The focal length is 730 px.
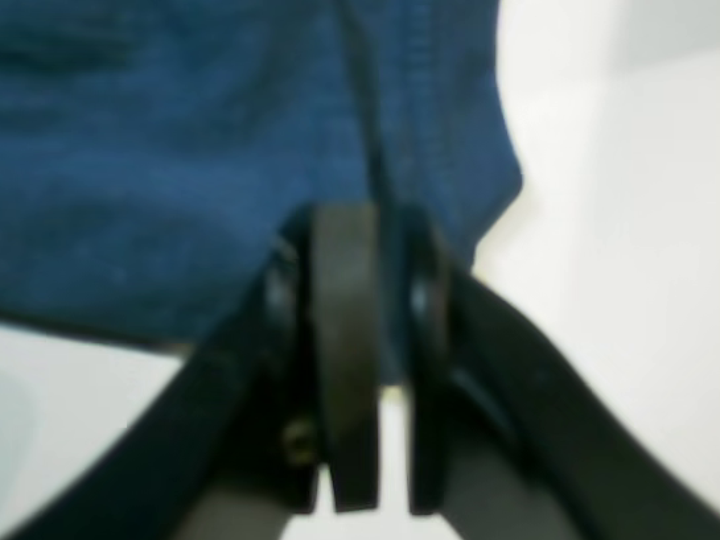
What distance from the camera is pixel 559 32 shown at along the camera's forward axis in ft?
0.69

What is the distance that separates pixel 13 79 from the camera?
182mm

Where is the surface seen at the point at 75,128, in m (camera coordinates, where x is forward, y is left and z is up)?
(0.184, 0.070, 0.035)

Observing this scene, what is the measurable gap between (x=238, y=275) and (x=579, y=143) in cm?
10.4

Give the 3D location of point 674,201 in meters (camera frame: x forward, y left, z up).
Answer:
(0.211, -0.092, 0.020)

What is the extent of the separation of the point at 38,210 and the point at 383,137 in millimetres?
87

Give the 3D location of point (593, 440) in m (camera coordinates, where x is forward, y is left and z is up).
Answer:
(0.069, -0.023, -0.017)

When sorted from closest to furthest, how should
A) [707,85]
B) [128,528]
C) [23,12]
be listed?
[128,528]
[23,12]
[707,85]

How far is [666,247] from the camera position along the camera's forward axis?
0.21 metres

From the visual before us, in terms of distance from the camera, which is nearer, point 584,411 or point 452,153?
point 584,411

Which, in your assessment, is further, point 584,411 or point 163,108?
point 163,108

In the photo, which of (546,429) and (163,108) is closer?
(546,429)

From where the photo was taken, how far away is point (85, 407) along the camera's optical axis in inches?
7.08

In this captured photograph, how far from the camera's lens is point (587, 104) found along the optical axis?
0.21 metres

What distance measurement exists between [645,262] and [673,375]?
3.4cm

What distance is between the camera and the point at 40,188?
0.18m

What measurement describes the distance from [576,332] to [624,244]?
29mm

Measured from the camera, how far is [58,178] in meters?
0.18

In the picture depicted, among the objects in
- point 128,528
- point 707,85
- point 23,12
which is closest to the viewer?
point 128,528

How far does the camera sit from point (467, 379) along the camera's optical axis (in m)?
0.08

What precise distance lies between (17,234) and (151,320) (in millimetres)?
37

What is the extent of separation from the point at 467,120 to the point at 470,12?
1.20 inches

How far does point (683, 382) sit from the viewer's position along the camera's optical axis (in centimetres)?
20.7
